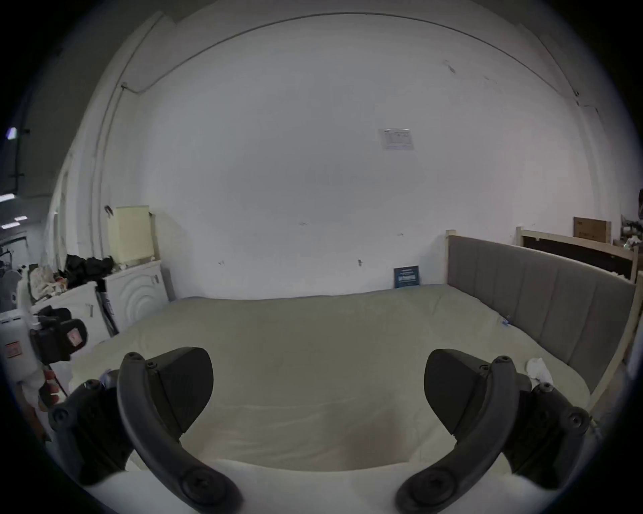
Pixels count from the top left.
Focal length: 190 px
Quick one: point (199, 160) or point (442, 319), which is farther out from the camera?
Point (199, 160)
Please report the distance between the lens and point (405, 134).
41 in
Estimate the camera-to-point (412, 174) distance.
43 in
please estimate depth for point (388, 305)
37 in
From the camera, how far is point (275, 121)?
43 in
